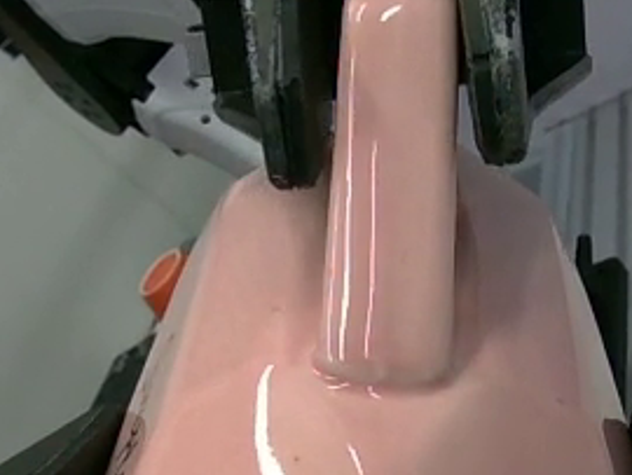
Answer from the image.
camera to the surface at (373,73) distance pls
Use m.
0.114 m.
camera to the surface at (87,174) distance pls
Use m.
2.945 m.
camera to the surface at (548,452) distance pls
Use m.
0.099 m.
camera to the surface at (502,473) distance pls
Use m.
0.094 m.
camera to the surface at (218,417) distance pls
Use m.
0.102 m.
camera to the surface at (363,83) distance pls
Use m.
0.114 m.
